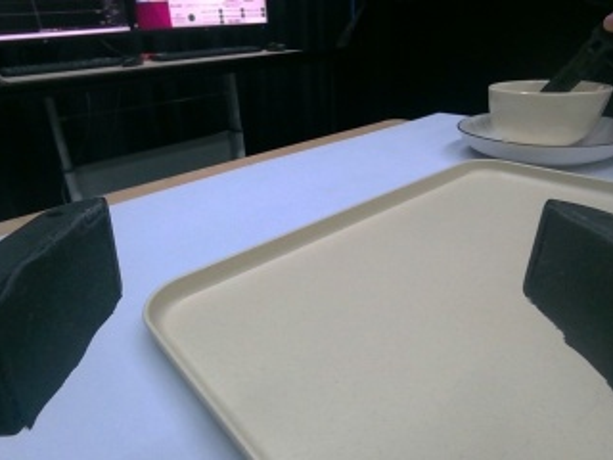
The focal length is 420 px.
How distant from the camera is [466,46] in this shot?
95.5 cm

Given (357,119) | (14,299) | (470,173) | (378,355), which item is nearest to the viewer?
(14,299)

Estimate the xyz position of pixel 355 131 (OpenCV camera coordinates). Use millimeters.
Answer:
(84, -172, 723)

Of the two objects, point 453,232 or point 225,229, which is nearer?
point 453,232

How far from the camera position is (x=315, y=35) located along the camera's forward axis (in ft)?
6.417

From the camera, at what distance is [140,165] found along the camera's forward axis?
167.8cm

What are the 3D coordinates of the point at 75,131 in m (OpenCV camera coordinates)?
(-0.856, -0.366, 1.501)

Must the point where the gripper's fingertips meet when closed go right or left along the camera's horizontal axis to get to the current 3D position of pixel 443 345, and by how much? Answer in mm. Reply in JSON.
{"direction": "right", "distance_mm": 60}

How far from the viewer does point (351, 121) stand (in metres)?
1.771

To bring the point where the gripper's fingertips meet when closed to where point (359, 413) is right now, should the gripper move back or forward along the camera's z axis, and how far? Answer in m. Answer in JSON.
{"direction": "forward", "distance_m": 0.059}

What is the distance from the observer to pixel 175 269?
289mm

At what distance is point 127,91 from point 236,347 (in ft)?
5.395

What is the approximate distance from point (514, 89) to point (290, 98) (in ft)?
5.223

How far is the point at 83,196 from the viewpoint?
1.566 metres

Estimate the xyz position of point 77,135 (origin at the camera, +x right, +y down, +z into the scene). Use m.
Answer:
(-0.852, -0.354, 1.508)

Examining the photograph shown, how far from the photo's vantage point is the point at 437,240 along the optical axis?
1.016 ft

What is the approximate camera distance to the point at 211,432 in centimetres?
16.8

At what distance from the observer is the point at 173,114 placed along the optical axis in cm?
173.3

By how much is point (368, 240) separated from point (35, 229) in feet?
0.841

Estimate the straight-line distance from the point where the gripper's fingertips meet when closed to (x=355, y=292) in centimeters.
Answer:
14.5

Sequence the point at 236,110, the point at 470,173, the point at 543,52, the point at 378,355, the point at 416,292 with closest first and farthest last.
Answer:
the point at 378,355 < the point at 416,292 < the point at 470,173 < the point at 543,52 < the point at 236,110

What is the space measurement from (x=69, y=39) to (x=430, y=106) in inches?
48.42

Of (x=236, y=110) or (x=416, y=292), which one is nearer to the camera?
(x=416, y=292)

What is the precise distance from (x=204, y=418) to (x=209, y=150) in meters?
1.798

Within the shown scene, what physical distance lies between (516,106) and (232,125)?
1.575m

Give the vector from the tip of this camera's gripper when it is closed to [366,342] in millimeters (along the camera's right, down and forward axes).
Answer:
(23, 50, 99)

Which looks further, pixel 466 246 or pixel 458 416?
pixel 466 246
